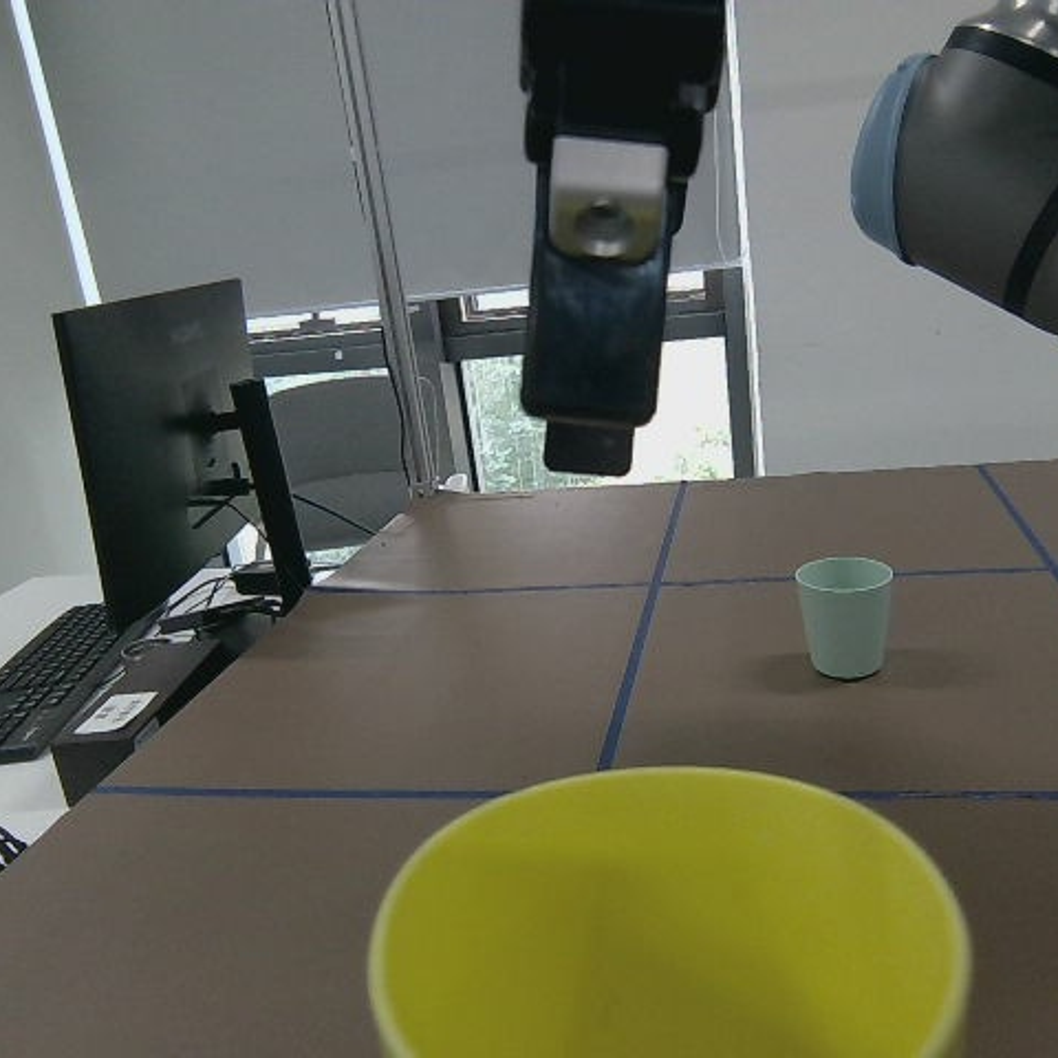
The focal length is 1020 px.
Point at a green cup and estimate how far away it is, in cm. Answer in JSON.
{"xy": [843, 594], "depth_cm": 81.5}
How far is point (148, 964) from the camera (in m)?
0.594
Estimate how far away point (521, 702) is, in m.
0.864
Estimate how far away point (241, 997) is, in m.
0.561
